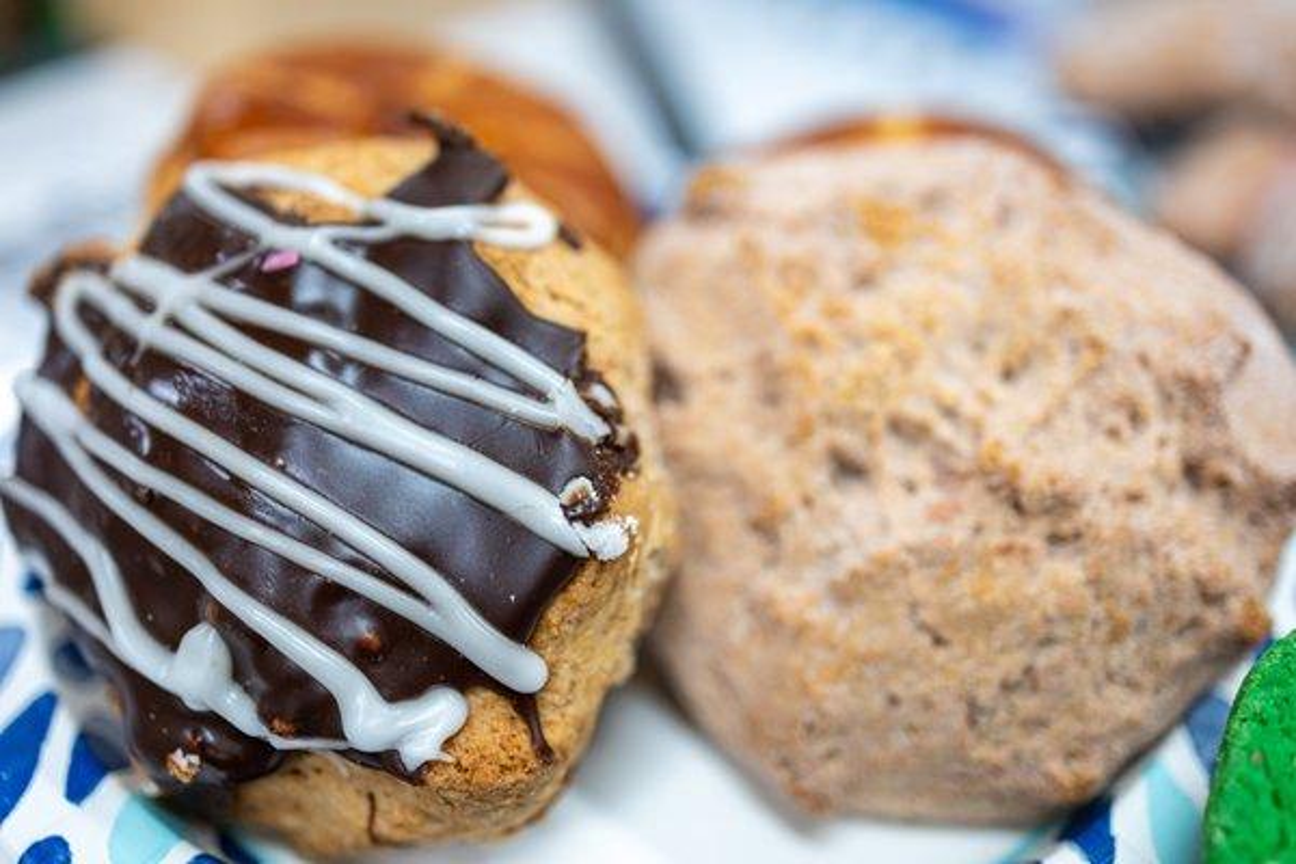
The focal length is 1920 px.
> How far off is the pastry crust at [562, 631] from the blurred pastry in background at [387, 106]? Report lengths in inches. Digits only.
3.3
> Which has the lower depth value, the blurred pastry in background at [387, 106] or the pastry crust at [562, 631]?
pastry crust
